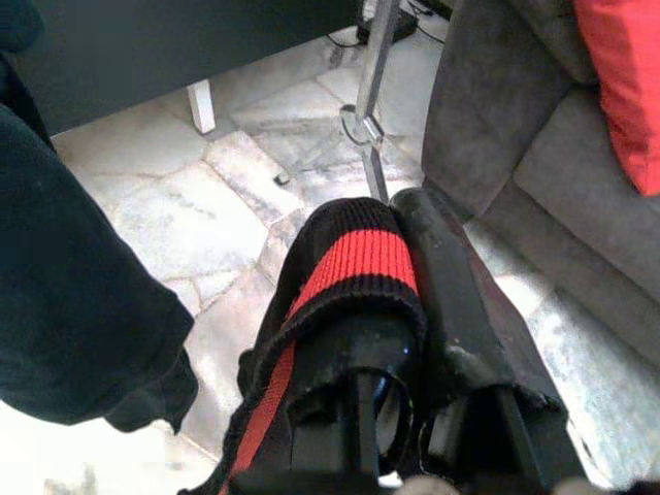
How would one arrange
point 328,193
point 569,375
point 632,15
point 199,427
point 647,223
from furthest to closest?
point 328,193 → point 569,375 → point 199,427 → point 647,223 → point 632,15

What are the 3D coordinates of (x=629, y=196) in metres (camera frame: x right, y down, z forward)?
(0.392, -0.059, 0.545)

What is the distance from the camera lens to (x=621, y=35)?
1.466ft

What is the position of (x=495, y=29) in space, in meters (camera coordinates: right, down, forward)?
(0.233, -0.299, 0.586)

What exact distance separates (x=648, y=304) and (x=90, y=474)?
34.40 inches

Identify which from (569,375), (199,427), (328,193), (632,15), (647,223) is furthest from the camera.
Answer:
(328,193)

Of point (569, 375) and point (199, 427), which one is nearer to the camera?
point (199, 427)

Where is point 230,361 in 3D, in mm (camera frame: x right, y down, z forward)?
(-169, 203, 705)

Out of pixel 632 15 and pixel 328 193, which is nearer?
pixel 632 15

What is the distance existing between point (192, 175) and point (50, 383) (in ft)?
2.41

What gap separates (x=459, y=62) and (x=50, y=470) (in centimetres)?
86.5

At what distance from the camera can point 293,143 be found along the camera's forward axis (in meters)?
0.98

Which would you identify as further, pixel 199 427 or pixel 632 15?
pixel 199 427

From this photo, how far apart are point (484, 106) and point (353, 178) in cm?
34.3

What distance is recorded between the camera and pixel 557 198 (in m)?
0.64

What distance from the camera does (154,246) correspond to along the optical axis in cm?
80.9

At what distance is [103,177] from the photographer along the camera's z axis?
2.891ft

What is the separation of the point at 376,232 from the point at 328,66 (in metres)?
1.17

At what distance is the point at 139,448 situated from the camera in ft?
2.04

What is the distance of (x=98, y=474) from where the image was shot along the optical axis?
59.9cm

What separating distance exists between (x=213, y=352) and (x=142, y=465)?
190mm

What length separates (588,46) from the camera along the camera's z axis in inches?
19.25

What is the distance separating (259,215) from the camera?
2.847 feet
